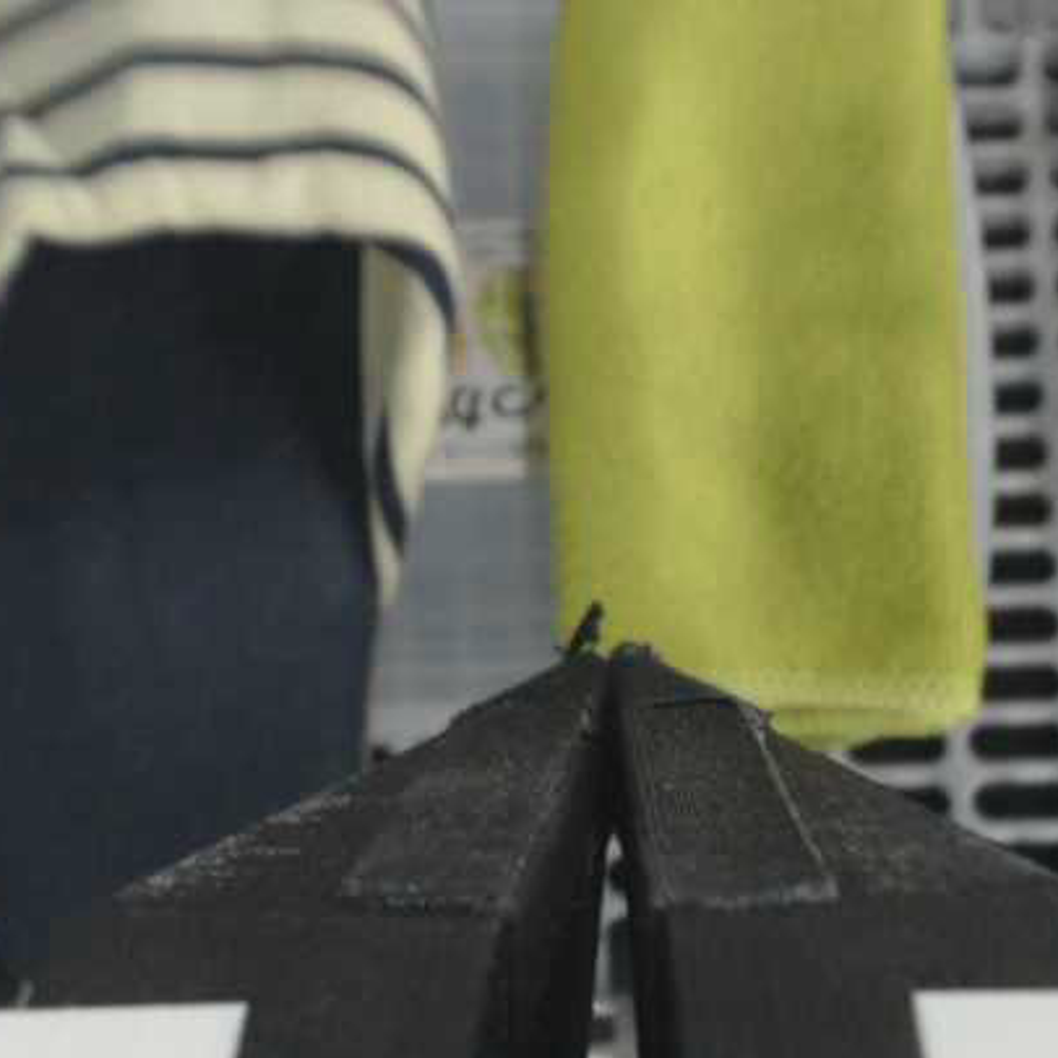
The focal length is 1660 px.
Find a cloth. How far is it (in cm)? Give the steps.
Position in the image: (764, 519)
Opposite edges: (547, 380), (963, 361)
Apparent span = sqrt((963 - 547)^2 + (380 - 361)^2) = 416 px
Real span ≈ 7.7 cm
Distance from the camera = focal length * real span / apparent span = 1660 * 7.7 / 416 = 30.7 cm
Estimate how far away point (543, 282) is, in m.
0.318
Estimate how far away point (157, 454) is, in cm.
29.5
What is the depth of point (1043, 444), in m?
0.400
